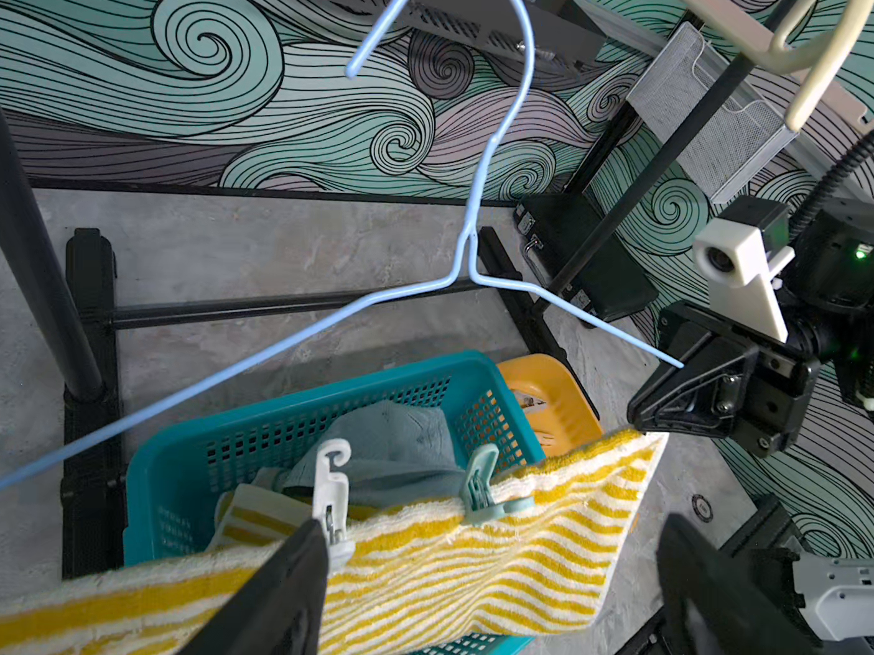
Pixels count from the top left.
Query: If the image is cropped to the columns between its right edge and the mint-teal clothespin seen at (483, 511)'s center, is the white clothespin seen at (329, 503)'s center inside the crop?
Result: No.
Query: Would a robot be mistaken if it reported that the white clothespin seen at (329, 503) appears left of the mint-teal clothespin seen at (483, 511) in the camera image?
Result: No.
